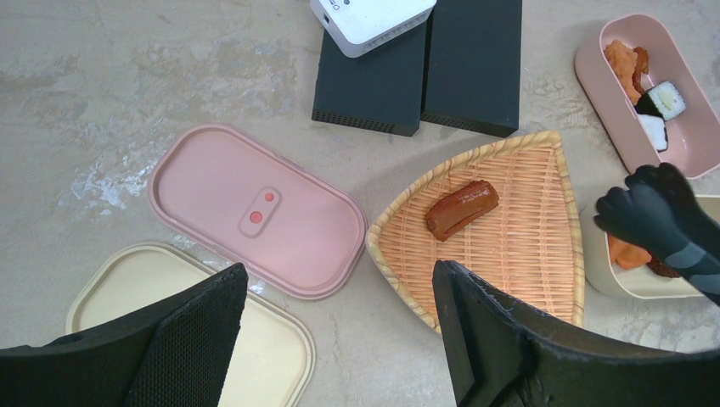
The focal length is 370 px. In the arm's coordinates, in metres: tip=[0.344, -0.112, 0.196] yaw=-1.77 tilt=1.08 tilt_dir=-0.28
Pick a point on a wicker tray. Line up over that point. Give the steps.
Wicker tray: at (518, 246)
Where the gripper would land: (320, 280)
Gap right in the picture: about 0.192 m
Gap up in the picture: about 0.036 m
Picture right, in the arm's axes = (cos(yaw), sin(yaw)) = (cos(-1.77), sin(-1.77)) = (-0.198, -0.980)
Picture up, in the arm's axes = (-sin(yaw), cos(yaw)) = (0.980, -0.198)
Move = gap right * picture right + gap up * picture up = 0.192 * (-0.198, -0.980) + 0.036 * (0.980, -0.198) = (-0.003, -0.195) m
Goal = tip + move = (0.344, -0.112) + (-0.003, -0.195) = (0.341, -0.307) m
Distance to move = sqrt((-0.003)^2 + (-0.195)^2) = 0.195 m
Lined up before moving (within 0.02 m)? 0.195 >= 0.02, so no
